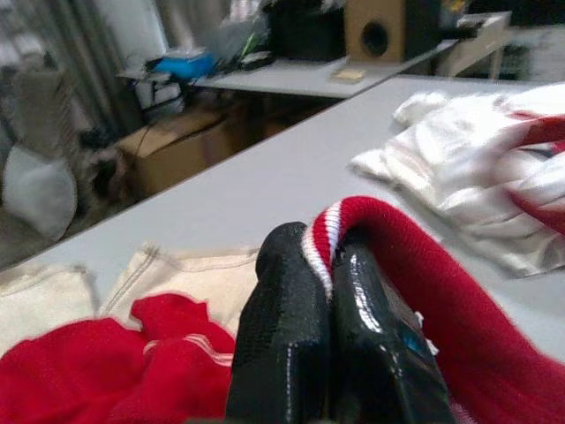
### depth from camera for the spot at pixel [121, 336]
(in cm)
27.2 cm

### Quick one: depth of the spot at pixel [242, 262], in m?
0.452 m

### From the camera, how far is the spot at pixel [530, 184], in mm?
355 mm

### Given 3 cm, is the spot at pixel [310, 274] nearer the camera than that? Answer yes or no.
no

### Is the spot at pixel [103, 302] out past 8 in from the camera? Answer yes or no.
yes

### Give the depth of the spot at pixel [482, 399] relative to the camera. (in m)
0.094 m

